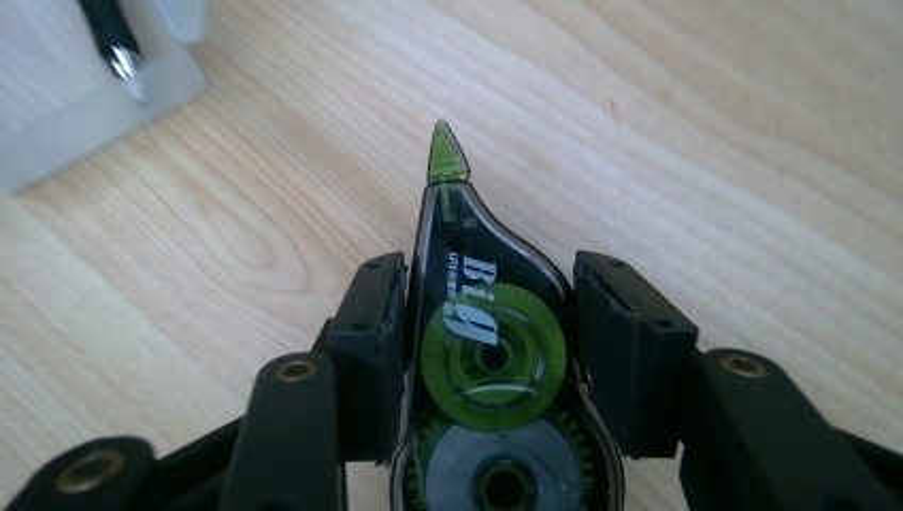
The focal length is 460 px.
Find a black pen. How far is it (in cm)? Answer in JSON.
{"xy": [113, 37], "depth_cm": 14.0}
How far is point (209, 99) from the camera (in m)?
0.15
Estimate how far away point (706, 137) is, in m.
0.15
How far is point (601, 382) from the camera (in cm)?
8.3
